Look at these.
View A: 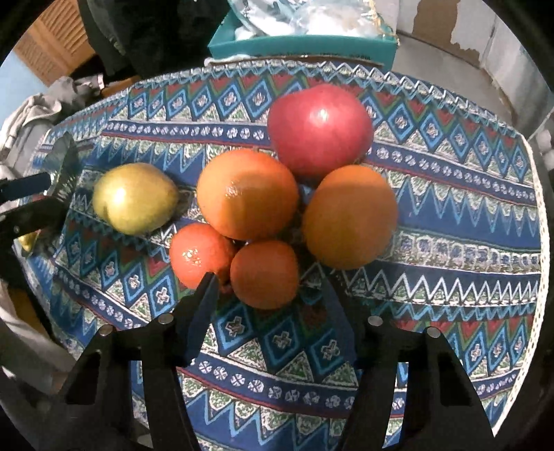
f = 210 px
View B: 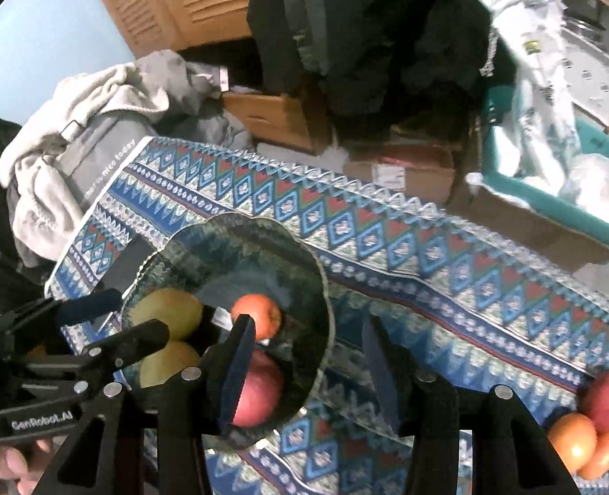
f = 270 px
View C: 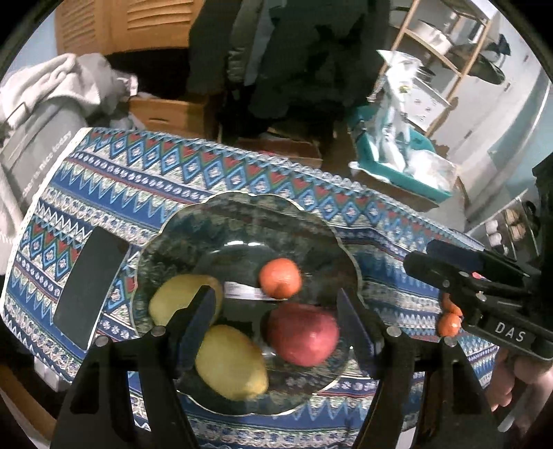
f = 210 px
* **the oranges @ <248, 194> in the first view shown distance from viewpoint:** 116 millimeters
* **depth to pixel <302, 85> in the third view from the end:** 178 millimeters
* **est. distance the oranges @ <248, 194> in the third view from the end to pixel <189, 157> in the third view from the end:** 117 millimeters
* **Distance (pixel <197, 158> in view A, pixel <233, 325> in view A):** 155 millimeters
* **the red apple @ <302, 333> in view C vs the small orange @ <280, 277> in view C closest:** the red apple
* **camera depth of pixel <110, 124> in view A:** 214 millimeters
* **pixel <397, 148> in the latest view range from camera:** 489 millimeters
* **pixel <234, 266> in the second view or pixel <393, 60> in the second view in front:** pixel <234, 266> in the second view
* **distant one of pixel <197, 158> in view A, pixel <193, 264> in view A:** pixel <197, 158> in view A
